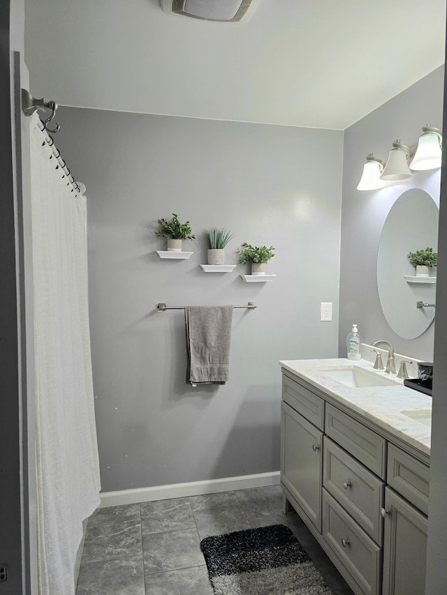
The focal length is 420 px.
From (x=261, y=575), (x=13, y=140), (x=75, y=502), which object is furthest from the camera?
(x=261, y=575)

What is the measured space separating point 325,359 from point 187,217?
1.22 meters

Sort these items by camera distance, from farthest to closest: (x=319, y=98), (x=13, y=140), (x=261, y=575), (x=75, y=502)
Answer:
1. (x=319, y=98)
2. (x=261, y=575)
3. (x=75, y=502)
4. (x=13, y=140)

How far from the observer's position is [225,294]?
272 centimetres

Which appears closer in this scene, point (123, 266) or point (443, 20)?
point (443, 20)

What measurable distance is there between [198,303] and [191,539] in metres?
1.33

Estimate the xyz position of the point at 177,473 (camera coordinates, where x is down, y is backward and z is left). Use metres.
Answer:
(1.12, -2.69, 0.29)

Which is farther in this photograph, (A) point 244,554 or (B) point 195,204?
(B) point 195,204

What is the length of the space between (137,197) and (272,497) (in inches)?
81.3

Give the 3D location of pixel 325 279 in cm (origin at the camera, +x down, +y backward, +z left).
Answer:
(-12, -288, -70)

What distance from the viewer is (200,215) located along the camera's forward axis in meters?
2.66

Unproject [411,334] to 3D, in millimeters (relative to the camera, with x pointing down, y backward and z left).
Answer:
(188, -2139, -954)

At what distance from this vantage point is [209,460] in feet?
8.98

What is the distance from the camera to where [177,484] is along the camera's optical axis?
2688 millimetres

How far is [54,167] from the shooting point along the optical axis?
1.43m

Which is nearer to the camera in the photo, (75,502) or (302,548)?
(75,502)

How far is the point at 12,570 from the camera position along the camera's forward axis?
795 mm

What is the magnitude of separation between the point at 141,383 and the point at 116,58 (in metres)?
1.77

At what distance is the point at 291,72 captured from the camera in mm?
2039

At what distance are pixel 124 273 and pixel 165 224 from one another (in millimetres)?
391

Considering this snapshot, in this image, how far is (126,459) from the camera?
2602mm

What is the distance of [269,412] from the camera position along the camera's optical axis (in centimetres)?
282

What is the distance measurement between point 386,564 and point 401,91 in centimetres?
217
